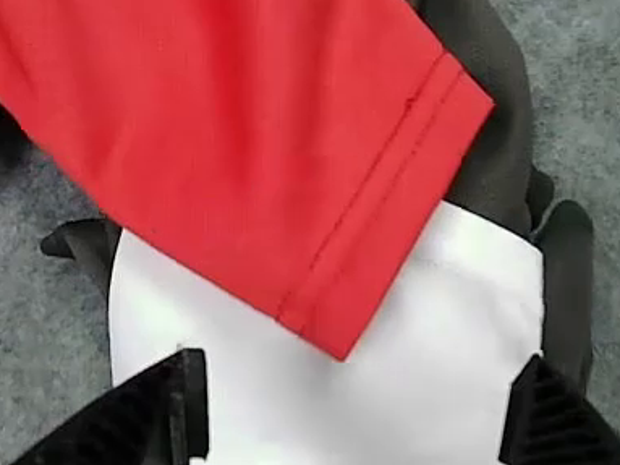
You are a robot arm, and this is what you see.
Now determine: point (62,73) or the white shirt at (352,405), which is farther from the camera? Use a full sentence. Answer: Comparing how far point (62,73) and the white shirt at (352,405) are from the camera, the farther is the white shirt at (352,405).
